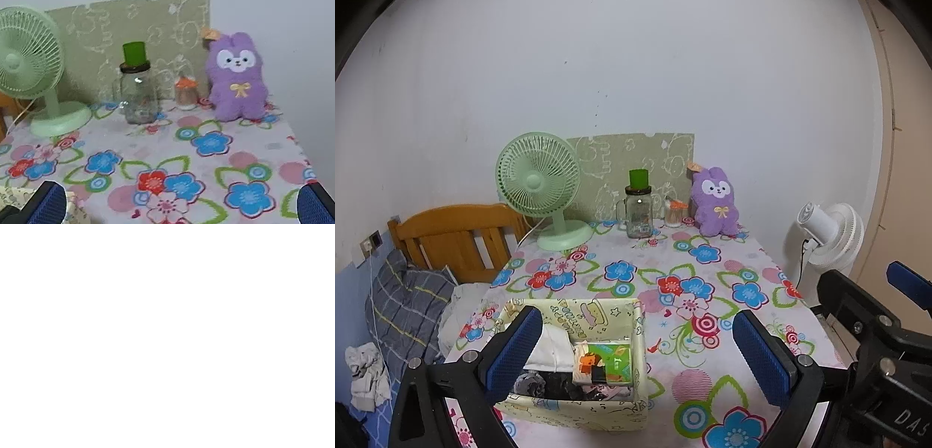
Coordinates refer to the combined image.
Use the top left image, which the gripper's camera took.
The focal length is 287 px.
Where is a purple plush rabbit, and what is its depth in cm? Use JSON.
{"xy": [236, 77], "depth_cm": 64.0}
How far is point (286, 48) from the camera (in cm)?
73.0
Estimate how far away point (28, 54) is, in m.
0.525
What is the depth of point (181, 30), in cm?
72.3
